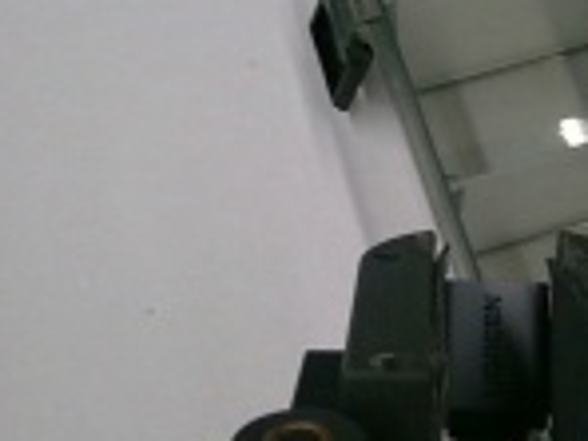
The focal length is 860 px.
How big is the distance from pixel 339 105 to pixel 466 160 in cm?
3.6

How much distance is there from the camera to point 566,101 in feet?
0.725

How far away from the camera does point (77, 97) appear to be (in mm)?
244

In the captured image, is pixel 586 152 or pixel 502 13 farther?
pixel 502 13

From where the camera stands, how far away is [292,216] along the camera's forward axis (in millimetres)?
221

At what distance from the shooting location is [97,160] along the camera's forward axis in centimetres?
23.6

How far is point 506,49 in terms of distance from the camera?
218 millimetres

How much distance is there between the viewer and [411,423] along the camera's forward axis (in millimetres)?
69

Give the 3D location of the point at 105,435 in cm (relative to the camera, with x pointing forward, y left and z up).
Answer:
(20.6, 4.3, -5.0)

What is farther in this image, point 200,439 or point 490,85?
point 490,85

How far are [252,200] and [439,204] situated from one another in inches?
2.49

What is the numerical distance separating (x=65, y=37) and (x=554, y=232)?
0.478 ft

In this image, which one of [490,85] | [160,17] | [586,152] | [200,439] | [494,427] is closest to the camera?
[494,427]

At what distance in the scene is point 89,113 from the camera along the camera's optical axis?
242 millimetres

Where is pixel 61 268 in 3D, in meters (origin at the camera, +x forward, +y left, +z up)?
(0.225, 0.057, -0.012)

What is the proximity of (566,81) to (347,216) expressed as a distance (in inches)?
2.70

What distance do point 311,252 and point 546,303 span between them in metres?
0.125

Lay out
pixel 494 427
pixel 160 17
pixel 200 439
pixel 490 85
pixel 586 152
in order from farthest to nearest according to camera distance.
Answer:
1. pixel 160 17
2. pixel 490 85
3. pixel 200 439
4. pixel 586 152
5. pixel 494 427

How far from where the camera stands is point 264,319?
0.693ft

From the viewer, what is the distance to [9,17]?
258mm

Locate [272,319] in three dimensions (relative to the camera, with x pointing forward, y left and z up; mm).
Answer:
(211, 4, -24)

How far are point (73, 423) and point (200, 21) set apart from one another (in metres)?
0.114

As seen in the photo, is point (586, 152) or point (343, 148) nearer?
point (586, 152)
